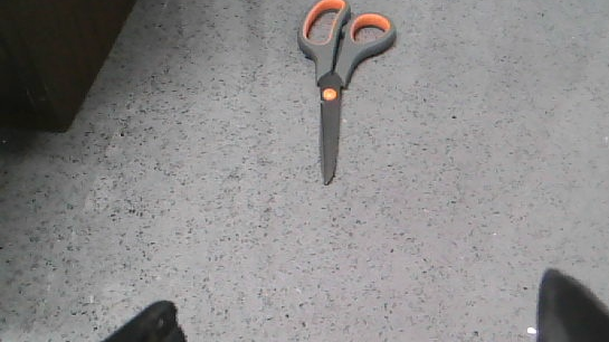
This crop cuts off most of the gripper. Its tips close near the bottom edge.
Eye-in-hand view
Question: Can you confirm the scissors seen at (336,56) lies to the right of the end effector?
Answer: no

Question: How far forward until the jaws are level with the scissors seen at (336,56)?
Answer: Estimated 13.7 in.

